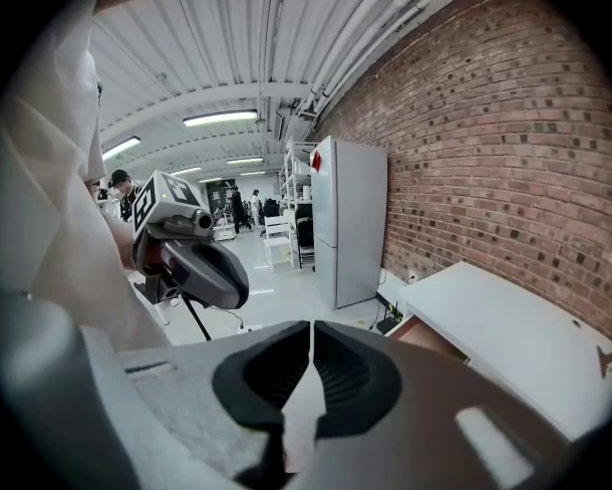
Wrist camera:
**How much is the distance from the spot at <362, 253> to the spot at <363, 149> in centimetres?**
From the spot at <362, 253> to the spot at <363, 149> it is 89 centimeters.

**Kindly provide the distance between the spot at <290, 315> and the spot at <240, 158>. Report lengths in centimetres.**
Taking depth into account, the spot at <290, 315> and the spot at <240, 158> are 531 centimeters apart.

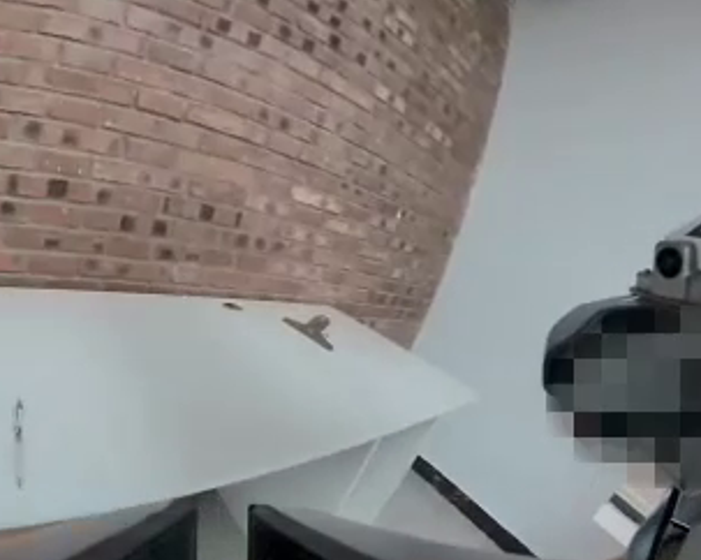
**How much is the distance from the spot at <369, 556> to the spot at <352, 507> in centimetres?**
From the spot at <369, 556> to the spot at <352, 507> it is 122 centimeters.

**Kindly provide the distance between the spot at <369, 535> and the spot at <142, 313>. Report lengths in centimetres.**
Taking depth into account, the spot at <369, 535> and the spot at <142, 313> are 75 centimeters apart.

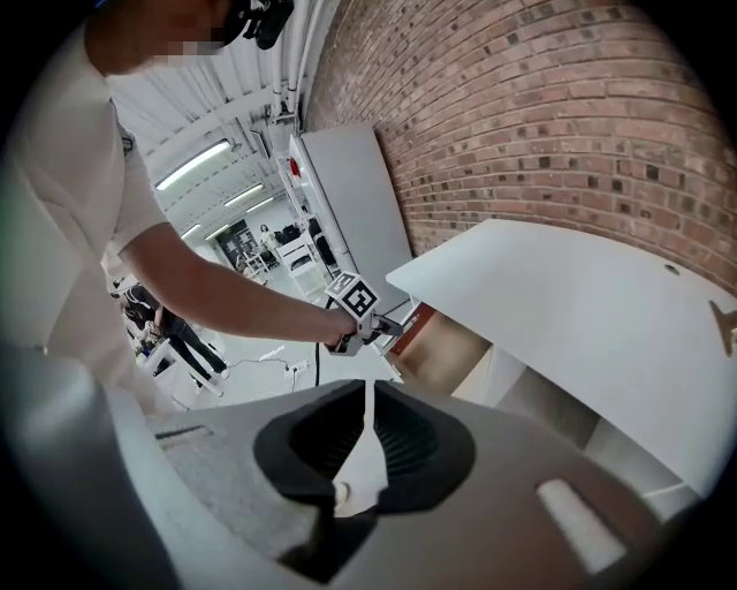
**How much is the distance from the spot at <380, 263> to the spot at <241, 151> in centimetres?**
From the spot at <380, 263> to the spot at <241, 151> it is 382 centimeters.

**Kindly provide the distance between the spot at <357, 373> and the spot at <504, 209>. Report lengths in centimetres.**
Taking depth into account, the spot at <357, 373> and the spot at <504, 209> are 129 centimeters apart.

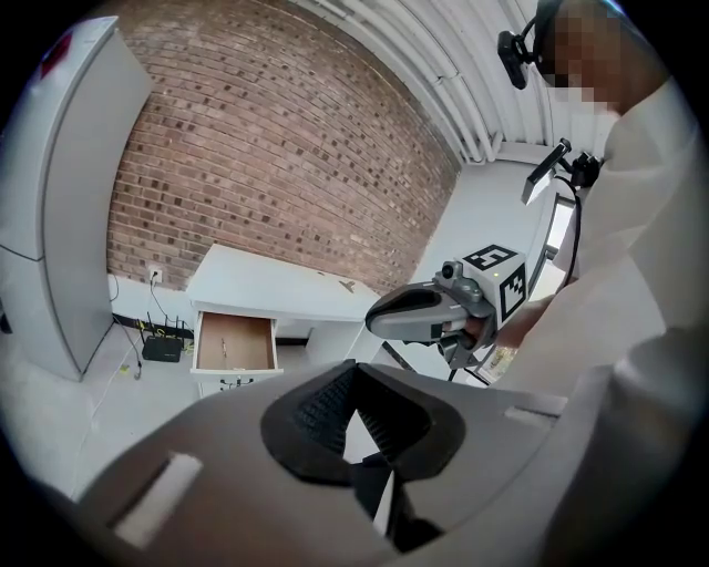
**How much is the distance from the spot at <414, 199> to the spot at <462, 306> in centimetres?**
From the spot at <414, 199> to the spot at <462, 306> it is 169 centimeters.

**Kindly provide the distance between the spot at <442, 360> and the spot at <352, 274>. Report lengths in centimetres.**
Taking depth into account, the spot at <442, 360> and the spot at <352, 274> are 131 centimeters apart.

